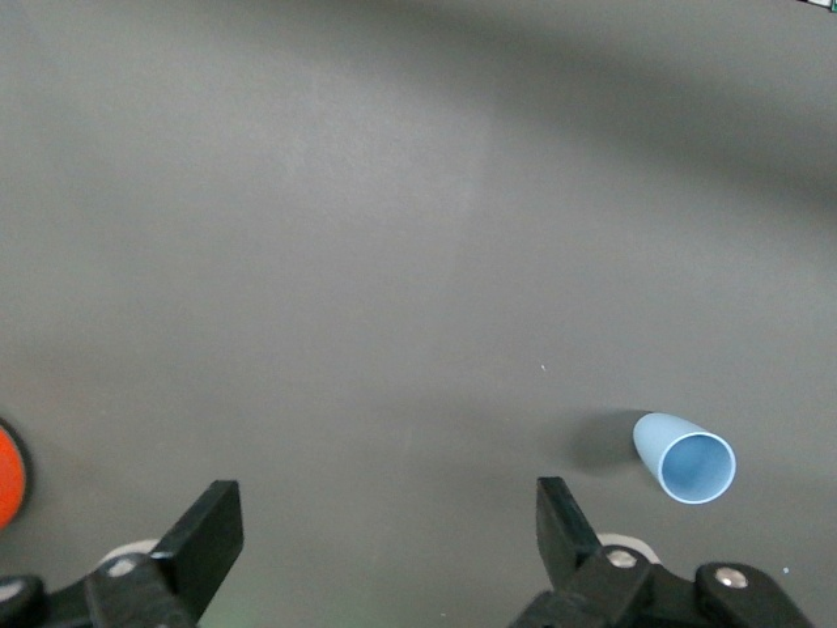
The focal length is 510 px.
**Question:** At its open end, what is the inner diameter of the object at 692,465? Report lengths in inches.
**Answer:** 2.7 in

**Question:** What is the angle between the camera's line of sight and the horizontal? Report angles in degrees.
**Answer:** 83°

